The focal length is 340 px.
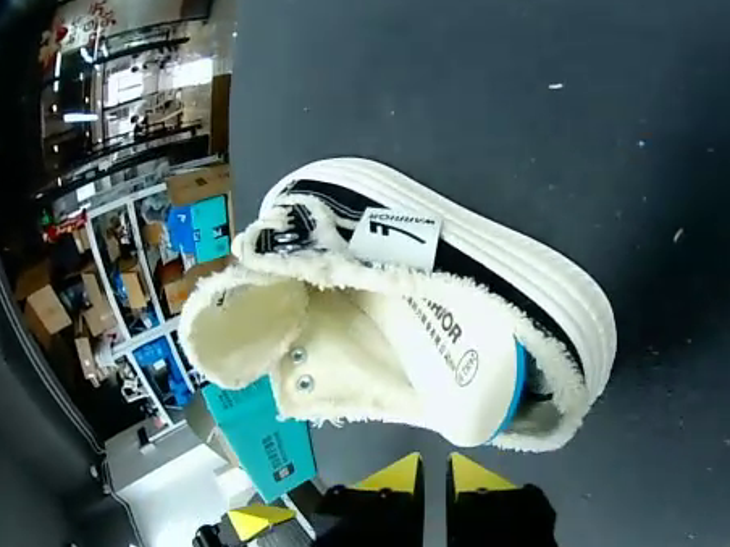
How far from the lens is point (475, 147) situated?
0.492 feet

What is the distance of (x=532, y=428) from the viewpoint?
0.10 meters

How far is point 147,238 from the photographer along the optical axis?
89.64 inches

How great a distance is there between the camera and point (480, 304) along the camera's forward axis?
0.360ft

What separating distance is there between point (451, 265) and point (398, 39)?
0.14m

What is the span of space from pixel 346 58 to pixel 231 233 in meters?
1.41

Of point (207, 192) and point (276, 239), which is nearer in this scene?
point (276, 239)

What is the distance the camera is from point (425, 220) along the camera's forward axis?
0.14 meters

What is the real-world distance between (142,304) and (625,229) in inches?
117.47

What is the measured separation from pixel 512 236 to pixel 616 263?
4.7 cm

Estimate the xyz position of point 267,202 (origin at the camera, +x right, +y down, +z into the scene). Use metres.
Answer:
(-0.076, -0.055, 0.250)

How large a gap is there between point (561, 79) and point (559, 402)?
12.7cm

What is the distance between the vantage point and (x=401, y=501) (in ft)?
0.22

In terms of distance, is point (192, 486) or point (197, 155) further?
point (192, 486)

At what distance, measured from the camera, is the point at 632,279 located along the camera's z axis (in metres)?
0.10

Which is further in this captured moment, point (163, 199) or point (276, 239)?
point (163, 199)

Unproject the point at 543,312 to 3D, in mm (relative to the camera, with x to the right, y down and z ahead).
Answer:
(60, 12, 103)

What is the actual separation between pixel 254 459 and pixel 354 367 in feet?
1.56

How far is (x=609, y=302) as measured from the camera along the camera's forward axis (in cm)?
11.3

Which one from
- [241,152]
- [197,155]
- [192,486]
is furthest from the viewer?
[192,486]

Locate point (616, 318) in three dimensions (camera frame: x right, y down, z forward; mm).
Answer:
(103, 16, 111)

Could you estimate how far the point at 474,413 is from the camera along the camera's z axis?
113mm

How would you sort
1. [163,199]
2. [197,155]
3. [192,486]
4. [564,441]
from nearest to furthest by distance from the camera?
[564,441] < [163,199] < [197,155] < [192,486]
